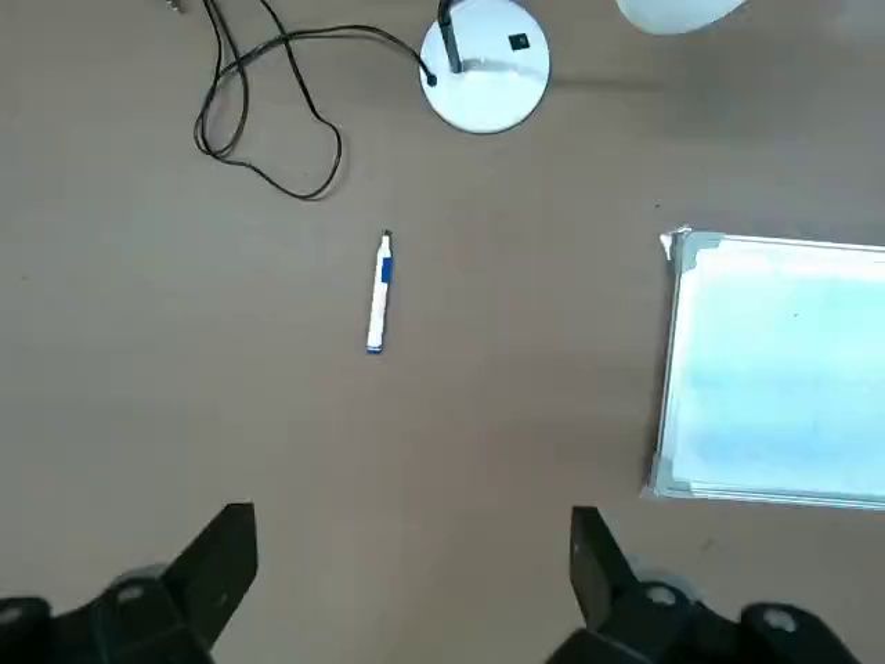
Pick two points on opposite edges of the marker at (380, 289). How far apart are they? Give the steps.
Physical size ≈ 13.7 cm
Edges: (373, 353), (387, 230)
Size in the image = √((387 - 373)² + (353 - 230)²) = 124 px
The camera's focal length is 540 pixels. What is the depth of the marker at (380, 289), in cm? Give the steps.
Depth = focal length · physical size / size in the image = 540 · 13.7 / 124 = 59.7 cm
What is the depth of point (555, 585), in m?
0.621
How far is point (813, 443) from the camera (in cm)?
60.1
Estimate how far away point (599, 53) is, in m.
0.573
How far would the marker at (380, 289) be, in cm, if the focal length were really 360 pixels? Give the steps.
Depth = focal length · physical size / size in the image = 360 · 13.7 / 124 = 39.8 cm
